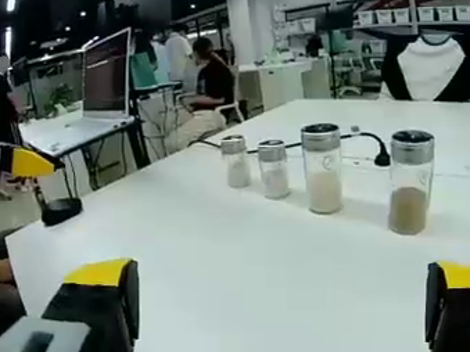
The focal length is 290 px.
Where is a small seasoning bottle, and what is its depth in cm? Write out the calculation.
Pixel: (272, 151)
Opposite edges: (270, 140), (277, 199)
Size in the image = √((277 - 270)² + (199 - 140)²) = 59 px
Physical size ≈ 9.8 cm
Depth = focal length · physical size / size in the image = 290 · 9.8 / 59 = 48.2 cm
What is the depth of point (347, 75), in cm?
483.9
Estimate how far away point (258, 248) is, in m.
0.355
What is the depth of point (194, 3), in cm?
614.0
